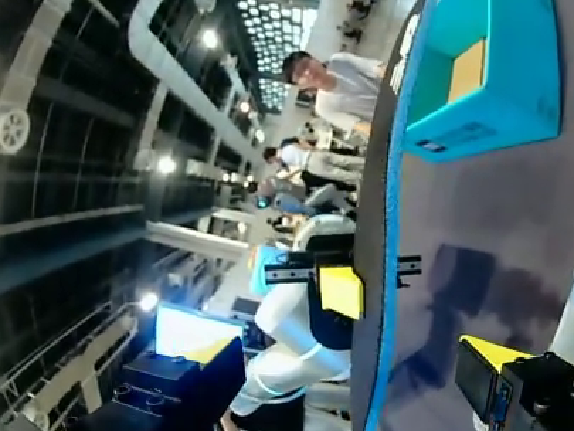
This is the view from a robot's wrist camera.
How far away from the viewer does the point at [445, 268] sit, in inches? 19.3 in.
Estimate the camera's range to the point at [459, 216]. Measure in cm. 47.8 cm.
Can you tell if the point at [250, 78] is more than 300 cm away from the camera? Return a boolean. True
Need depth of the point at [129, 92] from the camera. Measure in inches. 187.9 in.
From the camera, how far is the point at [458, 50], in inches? 21.6 in.
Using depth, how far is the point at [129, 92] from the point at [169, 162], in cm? 204.4 cm.
